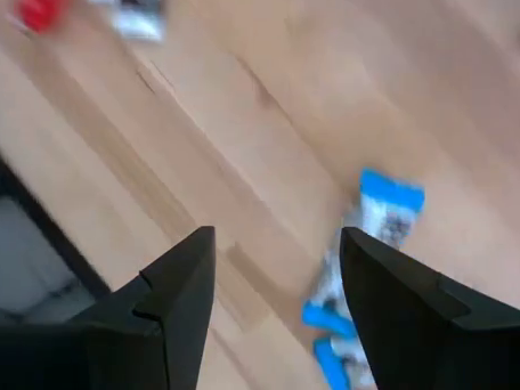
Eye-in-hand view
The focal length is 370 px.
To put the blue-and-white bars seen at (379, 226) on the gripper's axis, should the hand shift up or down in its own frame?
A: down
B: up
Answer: A
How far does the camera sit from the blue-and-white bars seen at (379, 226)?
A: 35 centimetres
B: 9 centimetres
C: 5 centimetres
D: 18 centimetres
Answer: D
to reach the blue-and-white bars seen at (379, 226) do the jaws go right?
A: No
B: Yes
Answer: B
